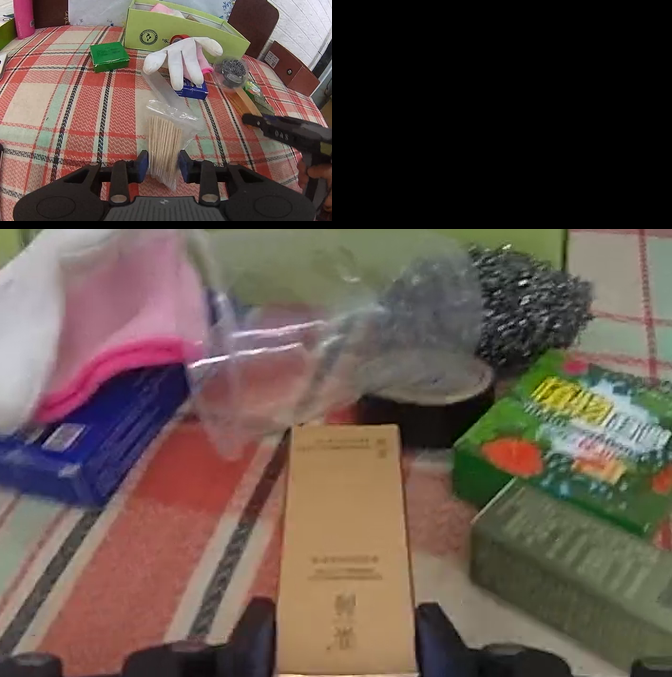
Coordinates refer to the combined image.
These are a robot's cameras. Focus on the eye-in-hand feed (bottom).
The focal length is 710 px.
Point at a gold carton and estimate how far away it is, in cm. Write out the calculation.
Position in the image: (347, 544)
Opposite edges: (278, 577), (413, 577)
Apparent size = 413 − 278 = 135 px
Physical size ≈ 2.7 cm
Distance = focal length × physical size ÷ apparent size = 710 × 2.7 ÷ 135 = 14.2 cm
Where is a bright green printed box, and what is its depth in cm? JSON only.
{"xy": [580, 438], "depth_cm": 19.5}
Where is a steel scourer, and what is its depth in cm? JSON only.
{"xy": [530, 300], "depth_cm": 22.2}
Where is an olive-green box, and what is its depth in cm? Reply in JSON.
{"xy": [591, 580], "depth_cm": 15.2}
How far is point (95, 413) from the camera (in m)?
0.220
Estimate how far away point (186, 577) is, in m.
0.190
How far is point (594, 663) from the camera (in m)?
0.159
